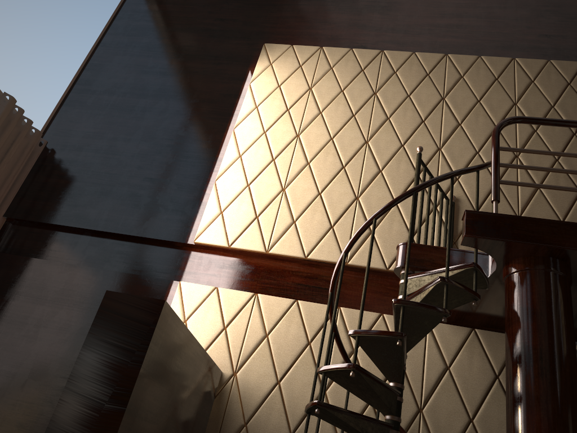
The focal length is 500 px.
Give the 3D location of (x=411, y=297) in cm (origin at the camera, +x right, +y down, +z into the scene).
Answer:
(68, 45, 275)

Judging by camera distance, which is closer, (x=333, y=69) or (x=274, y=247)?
(x=274, y=247)

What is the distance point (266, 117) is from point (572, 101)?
2.65m

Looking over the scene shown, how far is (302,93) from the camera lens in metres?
4.66

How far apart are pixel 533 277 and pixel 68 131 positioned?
4170 millimetres

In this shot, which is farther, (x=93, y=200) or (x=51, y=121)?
(x=51, y=121)

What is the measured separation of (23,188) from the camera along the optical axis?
4428mm

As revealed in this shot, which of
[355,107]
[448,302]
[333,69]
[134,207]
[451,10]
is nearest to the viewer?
[448,302]

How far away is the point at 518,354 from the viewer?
7.72 feet

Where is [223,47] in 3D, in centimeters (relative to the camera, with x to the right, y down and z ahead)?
(-68, -176, 519)

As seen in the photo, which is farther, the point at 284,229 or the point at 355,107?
the point at 355,107

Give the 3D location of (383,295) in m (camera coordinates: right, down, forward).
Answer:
(0.69, 0.57, 3.62)

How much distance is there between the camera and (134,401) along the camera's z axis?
213 cm

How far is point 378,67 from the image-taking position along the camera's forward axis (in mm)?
4748

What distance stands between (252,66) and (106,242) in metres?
2.23

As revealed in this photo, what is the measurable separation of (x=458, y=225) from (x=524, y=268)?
1.23 metres

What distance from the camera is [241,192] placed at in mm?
4137

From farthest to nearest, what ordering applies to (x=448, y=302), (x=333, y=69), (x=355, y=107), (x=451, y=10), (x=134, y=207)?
(x=451, y=10) > (x=333, y=69) > (x=355, y=107) > (x=134, y=207) > (x=448, y=302)

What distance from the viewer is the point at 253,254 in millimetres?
3864

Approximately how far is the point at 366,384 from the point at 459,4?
4.29 metres

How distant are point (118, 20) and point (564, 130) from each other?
4698 mm

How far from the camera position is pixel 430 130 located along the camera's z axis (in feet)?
14.0

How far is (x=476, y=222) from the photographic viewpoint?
257 cm
